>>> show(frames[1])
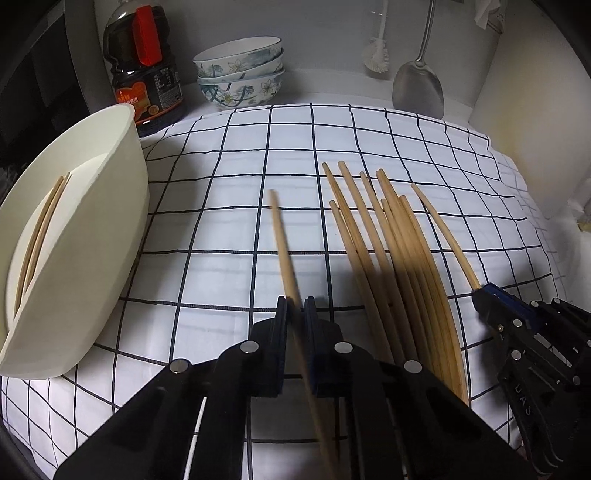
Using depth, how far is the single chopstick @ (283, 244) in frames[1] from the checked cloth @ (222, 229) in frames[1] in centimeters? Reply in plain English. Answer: Just about 5 centimeters.
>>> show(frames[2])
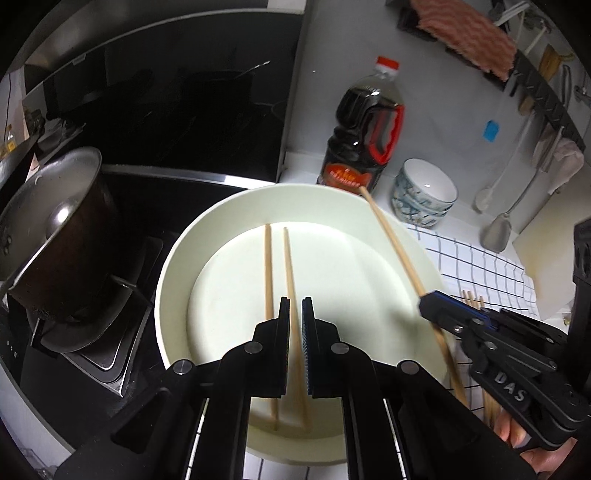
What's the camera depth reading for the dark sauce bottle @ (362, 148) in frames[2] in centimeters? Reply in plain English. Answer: Estimated at 30 centimeters.
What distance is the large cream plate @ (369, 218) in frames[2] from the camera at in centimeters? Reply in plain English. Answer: Approximately 28 centimeters.
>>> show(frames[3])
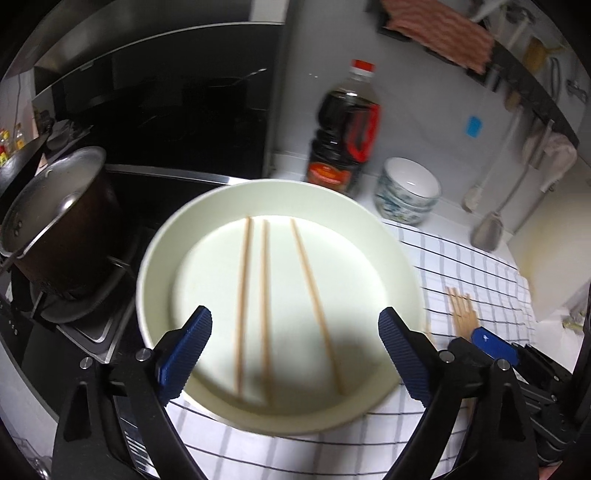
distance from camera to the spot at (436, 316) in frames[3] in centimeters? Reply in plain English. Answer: The camera is 29 centimeters from the spot at (436, 316) in frames[3].
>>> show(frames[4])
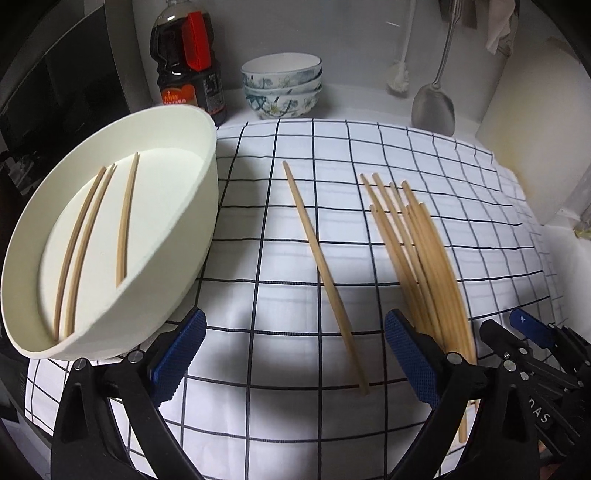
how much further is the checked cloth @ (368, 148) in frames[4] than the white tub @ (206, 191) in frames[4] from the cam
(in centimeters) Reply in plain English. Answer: About 13 centimeters further away.
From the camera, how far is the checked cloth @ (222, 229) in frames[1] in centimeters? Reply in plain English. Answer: I'd estimate 16 centimeters.
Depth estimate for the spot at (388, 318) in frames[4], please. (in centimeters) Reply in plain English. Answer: The spot at (388, 318) in frames[4] sits about 10 centimeters away.
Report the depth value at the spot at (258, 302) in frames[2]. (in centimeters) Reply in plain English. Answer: I'd say 23 centimeters.
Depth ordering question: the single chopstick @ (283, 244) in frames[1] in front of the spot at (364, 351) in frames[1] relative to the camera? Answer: No
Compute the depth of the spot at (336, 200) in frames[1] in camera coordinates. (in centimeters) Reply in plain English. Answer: It's 18 centimeters away.
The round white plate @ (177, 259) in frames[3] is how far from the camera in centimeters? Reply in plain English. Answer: 25 centimeters, roughly.
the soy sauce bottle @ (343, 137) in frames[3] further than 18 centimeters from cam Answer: Yes
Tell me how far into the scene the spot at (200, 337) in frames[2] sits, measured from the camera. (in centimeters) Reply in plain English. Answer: It's roughly 20 centimeters from the lens.
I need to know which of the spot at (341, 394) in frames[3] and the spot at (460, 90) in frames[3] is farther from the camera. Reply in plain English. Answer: My answer is the spot at (460, 90) in frames[3].
